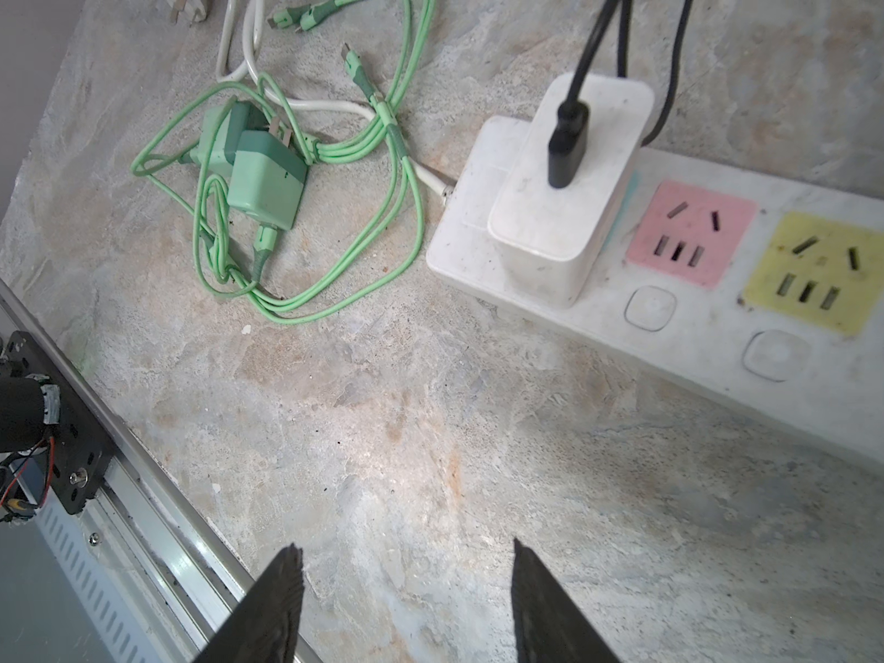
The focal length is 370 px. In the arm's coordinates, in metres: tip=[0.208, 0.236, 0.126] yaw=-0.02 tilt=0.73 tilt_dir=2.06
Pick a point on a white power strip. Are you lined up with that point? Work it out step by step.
White power strip: at (807, 335)
Where the gripper would land, going straight down: (486, 490)
Error right in the picture: about 0.123 m
Error up in the picture: about 0.062 m
Picture right, in the arm's axes = (cos(yaw), sin(yaw)) = (cos(-0.02), sin(-0.02)) = (1.000, -0.020)
Picture up, in the arm's axes = (-sin(yaw), cos(yaw)) = (0.020, 1.000)
Move = error right * picture right + error up * picture up = 0.123 * (1.000, -0.020) + 0.062 * (0.020, 1.000) = (0.124, 0.060) m
New position = tip + move = (0.208, 0.236) + (0.124, 0.060) = (0.332, 0.296) m
Distance to move = sqrt(0.124^2 + 0.060^2) = 0.138 m
Lined up (within 0.02 m)? 0.138 >= 0.02, so no
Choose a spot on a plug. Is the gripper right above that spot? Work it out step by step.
Plug: at (568, 141)
Where the gripper would land, going straight down: (486, 490)
Error right in the picture: about 0.047 m
Error up in the picture: about 0.103 m
Picture right, in the arm's axes = (cos(yaw), sin(yaw)) = (cos(-0.02), sin(-0.02)) = (1.000, -0.020)
Picture up, in the arm's axes = (-sin(yaw), cos(yaw)) = (0.020, 1.000)
Move = error right * picture right + error up * picture up = 0.047 * (1.000, -0.020) + 0.103 * (0.020, 1.000) = (0.049, 0.102) m
New position = tip + move = (0.208, 0.236) + (0.049, 0.102) = (0.257, 0.338) m
Distance to move = sqrt(0.049^2 + 0.102^2) = 0.113 m
Lined up (within 0.02 m)? 0.113 >= 0.02, so no
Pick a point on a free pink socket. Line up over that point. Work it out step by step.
Free pink socket: at (693, 224)
Where the gripper would land, going straight down: (486, 490)
Error right in the picture: about 0.094 m
Error up in the picture: about 0.106 m
Picture right, in the arm's axes = (cos(yaw), sin(yaw)) = (cos(-0.02), sin(-0.02)) = (1.000, -0.020)
Picture up, in the arm's axes = (-sin(yaw), cos(yaw)) = (0.020, 1.000)
Move = error right * picture right + error up * picture up = 0.094 * (1.000, -0.020) + 0.106 * (0.020, 1.000) = (0.096, 0.104) m
New position = tip + move = (0.208, 0.236) + (0.096, 0.104) = (0.304, 0.340) m
Distance to move = sqrt(0.096^2 + 0.104^2) = 0.142 m
Lined up before moving (within 0.02 m)? 0.142 >= 0.02, so no
